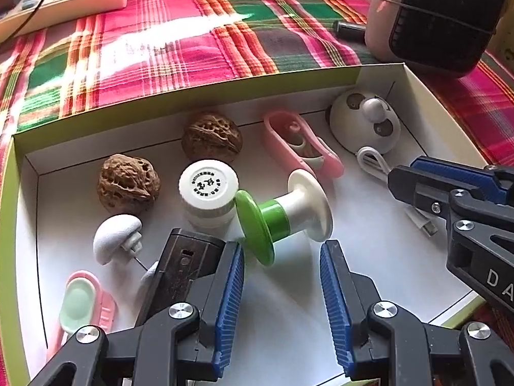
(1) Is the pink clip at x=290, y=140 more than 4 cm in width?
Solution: Nope
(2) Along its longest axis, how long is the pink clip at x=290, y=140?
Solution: 4.5 cm
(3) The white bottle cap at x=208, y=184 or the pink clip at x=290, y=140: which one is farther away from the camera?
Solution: The pink clip
